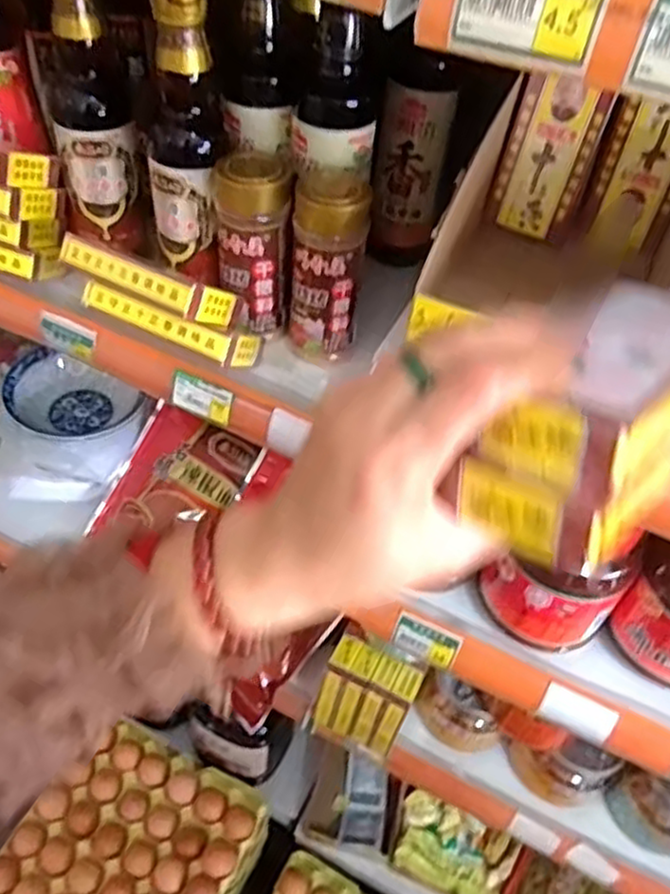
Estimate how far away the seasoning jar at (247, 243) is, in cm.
50.5
